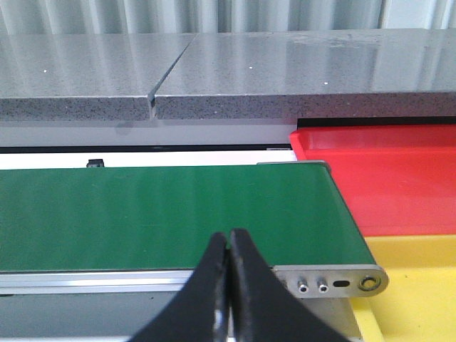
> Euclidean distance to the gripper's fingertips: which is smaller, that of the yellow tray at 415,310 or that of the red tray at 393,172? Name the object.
the yellow tray
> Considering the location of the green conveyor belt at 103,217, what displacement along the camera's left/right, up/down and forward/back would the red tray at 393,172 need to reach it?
34 centimeters left / 3 centimeters down / 19 centimeters back
